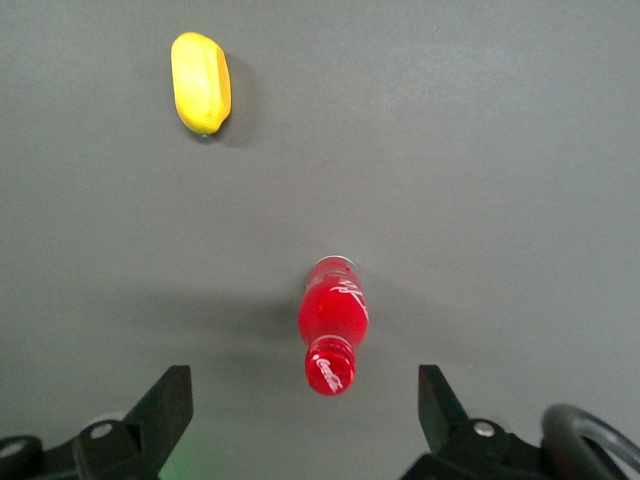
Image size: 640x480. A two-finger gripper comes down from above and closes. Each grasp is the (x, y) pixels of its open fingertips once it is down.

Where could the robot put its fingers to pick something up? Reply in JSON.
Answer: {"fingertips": [[289, 348], [371, 349]]}

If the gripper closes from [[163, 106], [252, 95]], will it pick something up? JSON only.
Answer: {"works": true}

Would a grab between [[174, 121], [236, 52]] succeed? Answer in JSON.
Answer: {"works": true}

